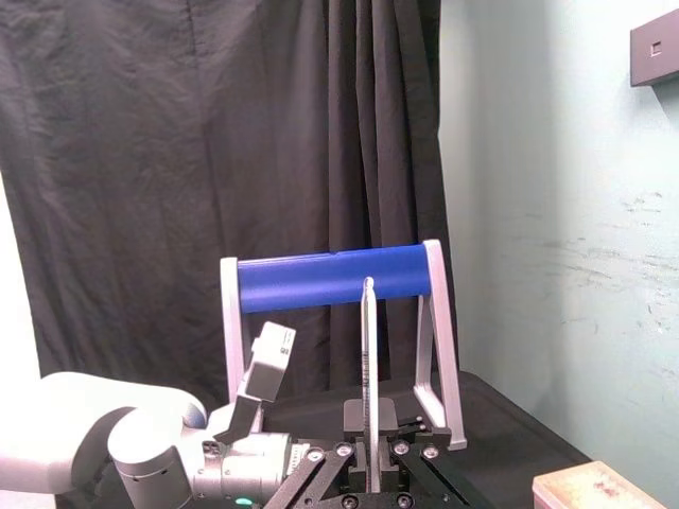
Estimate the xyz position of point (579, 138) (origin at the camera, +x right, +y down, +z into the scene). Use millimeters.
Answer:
(463, -241, 813)

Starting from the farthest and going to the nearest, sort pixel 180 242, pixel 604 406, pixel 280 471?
pixel 180 242, pixel 604 406, pixel 280 471

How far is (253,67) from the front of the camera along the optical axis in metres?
1.17

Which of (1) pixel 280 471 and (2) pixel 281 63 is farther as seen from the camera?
(2) pixel 281 63

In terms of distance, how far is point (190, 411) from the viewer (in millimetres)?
385

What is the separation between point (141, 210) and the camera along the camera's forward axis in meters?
1.25

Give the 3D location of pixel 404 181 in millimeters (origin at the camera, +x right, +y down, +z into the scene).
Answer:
(132, -172, 906)

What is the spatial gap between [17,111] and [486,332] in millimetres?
1567

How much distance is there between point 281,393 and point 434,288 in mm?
806

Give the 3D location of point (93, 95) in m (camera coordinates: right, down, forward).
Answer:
(-0.740, -0.490, 1.226)

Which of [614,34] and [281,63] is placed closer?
[614,34]

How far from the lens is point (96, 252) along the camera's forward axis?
1.28 meters

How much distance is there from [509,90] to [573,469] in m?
0.87

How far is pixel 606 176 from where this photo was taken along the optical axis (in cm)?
76.3

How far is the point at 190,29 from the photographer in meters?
1.18

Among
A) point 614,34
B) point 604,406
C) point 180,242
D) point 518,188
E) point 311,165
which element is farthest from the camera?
point 180,242

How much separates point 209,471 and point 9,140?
1.41 metres

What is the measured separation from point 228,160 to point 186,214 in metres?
0.21

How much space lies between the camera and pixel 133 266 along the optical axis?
1270 millimetres

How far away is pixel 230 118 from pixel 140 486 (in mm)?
1059

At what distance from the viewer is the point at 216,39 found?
117.1 centimetres

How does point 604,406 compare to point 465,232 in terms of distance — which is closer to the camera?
point 604,406

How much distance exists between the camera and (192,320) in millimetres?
1269
